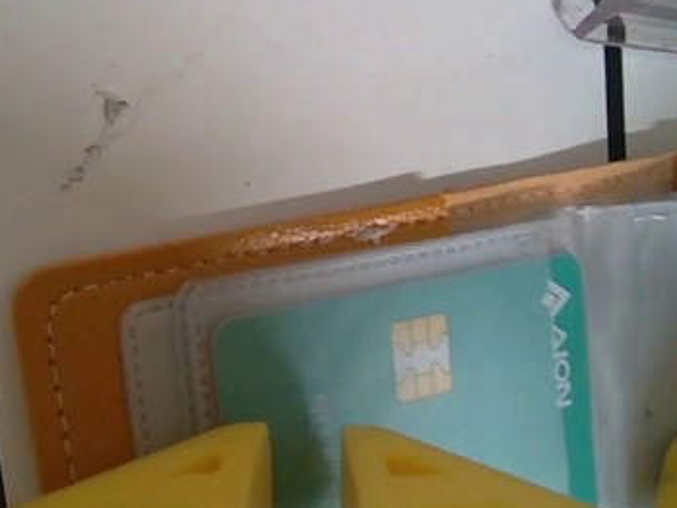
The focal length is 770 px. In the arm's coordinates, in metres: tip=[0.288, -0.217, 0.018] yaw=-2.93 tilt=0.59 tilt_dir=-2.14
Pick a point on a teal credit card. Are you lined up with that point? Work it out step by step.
Teal credit card: pixel (466, 361)
Spot straight below the gripper: (297, 453)
Error right in the picture ≈ 0.024 m
Error up in the picture ≈ 0.009 m
Picture right, in the arm's axes = (cos(yaw), sin(yaw)) = (cos(-2.93), sin(-2.93)) = (-0.978, -0.210)
Picture up, in the arm's axes = (-sin(yaw), cos(yaw)) = (0.210, -0.978)
Move = error right * picture right + error up * picture up = 0.024 * (-0.978, -0.210) + 0.009 * (0.210, -0.978) = (-0.022, -0.014) m
New position = tip + move = (0.288, -0.217) + (-0.022, -0.014) = (0.266, -0.231) m
Length of the move = sqrt((-0.022)^2 + (-0.014)^2) = 0.026 m
Lined up (within 0.02 m)? 0.026 >= 0.02, so no
